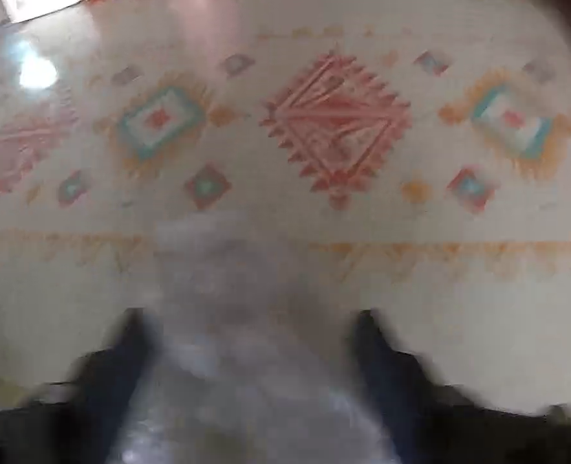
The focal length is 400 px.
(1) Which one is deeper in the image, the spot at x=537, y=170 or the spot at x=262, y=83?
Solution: The spot at x=262, y=83
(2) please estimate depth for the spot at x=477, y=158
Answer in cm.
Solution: 16.3cm
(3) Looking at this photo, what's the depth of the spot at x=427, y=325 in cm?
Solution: 12.8cm
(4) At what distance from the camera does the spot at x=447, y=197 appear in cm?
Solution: 15.4cm
